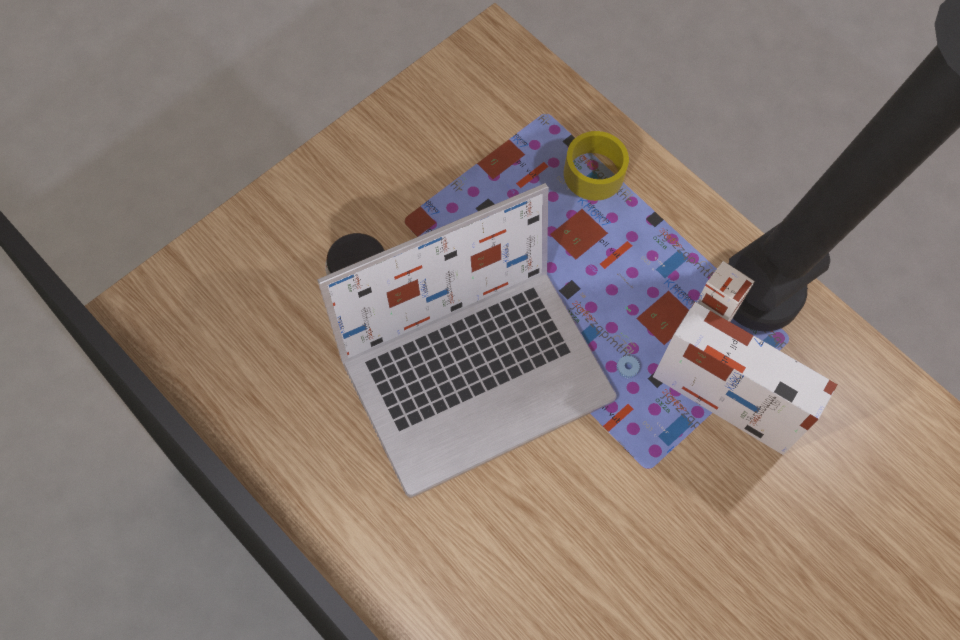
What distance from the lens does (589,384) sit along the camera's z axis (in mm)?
1499

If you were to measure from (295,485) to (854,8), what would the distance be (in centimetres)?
202.6

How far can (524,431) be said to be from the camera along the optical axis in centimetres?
146.8

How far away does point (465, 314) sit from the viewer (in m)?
1.53

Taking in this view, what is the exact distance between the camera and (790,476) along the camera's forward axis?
4.818 feet

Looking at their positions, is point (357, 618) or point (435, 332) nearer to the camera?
point (357, 618)

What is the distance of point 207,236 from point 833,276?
1.46 m

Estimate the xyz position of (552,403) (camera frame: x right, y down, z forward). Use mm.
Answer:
(99, 114, 1486)

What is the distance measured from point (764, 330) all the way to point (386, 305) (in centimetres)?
53.9

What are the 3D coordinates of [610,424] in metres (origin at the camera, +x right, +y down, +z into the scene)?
(0.178, 0.143, 1.489)

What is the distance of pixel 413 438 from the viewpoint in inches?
57.44

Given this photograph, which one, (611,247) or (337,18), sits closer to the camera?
(611,247)

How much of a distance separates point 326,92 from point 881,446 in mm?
1594

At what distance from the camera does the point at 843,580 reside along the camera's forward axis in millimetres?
1414

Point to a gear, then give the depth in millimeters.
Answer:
(625, 371), 1513 millimeters

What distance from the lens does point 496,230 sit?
142.3 cm

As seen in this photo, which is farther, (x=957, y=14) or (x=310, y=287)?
(x=310, y=287)

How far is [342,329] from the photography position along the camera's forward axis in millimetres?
1433
